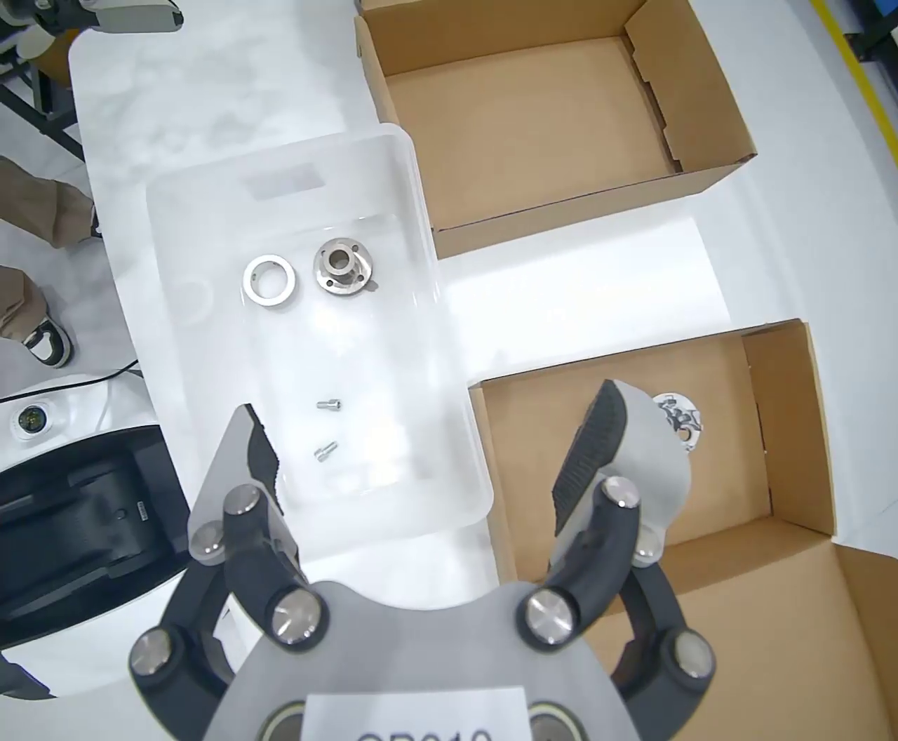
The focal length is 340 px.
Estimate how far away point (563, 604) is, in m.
0.06
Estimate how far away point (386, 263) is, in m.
0.34
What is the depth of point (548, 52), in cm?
33.7
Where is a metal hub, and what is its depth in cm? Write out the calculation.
Location: (343, 268)
Endpoints: (313, 267), (372, 267)
Span in pixels = 372 - 313 = 59 px
Actual span ≈ 5.6 cm
Distance from the camera = focal length × actual span / span in pixels = 340 × 5.6 / 59 = 32.3 cm
